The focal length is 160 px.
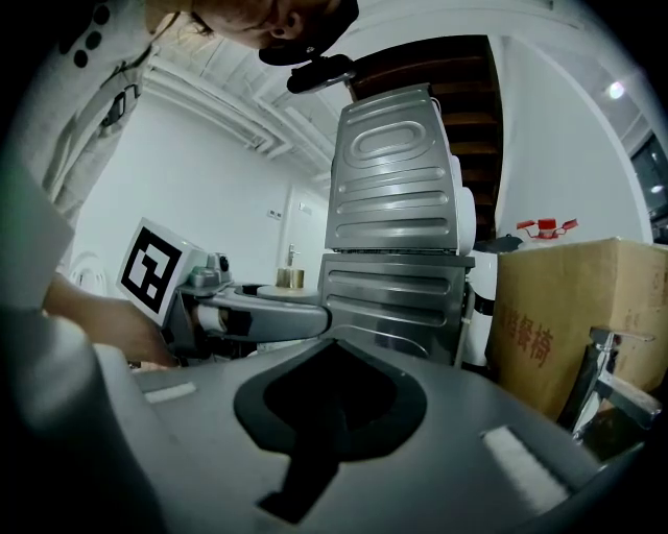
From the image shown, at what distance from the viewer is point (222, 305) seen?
0.098 meters

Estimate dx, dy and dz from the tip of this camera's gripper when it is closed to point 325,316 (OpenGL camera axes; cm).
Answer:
(-0.3, 1.1, -1.4)

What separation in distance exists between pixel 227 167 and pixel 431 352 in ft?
7.287

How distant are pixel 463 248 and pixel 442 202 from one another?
0.156 metres

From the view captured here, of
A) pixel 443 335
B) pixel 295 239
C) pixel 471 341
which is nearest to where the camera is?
pixel 443 335

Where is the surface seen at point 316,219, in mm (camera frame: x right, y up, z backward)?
(-357, 749, -2605)

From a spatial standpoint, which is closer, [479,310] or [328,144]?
[479,310]

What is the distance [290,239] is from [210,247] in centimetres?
107.3

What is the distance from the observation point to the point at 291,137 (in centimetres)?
152.5

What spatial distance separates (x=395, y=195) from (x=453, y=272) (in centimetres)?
30.3

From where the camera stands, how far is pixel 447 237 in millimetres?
397

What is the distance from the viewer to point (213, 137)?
1156 millimetres

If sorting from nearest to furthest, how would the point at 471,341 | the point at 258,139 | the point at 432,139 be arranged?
the point at 432,139 → the point at 471,341 → the point at 258,139

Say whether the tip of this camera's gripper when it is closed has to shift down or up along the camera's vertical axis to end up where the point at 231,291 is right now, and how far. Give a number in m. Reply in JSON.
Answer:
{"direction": "up", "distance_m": 0.028}

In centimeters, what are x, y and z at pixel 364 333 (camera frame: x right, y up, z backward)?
(9.0, -23.3, -49.8)

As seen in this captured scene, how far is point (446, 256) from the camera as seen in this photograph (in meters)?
0.395

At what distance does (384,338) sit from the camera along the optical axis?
18.20 inches

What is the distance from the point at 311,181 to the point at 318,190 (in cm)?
21.0

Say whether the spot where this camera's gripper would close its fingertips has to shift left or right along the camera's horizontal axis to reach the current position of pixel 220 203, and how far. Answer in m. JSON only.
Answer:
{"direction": "left", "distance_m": 1.231}

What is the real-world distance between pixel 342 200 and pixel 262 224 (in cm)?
159.1

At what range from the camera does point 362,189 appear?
21.63 inches

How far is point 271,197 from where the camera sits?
1.896 m

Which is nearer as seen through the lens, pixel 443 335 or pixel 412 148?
pixel 443 335

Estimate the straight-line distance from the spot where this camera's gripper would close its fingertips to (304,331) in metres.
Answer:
0.019

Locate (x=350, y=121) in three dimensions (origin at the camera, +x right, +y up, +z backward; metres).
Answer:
(0.059, 0.686, -0.607)

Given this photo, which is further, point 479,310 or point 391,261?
point 479,310

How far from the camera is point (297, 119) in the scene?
3.987 feet
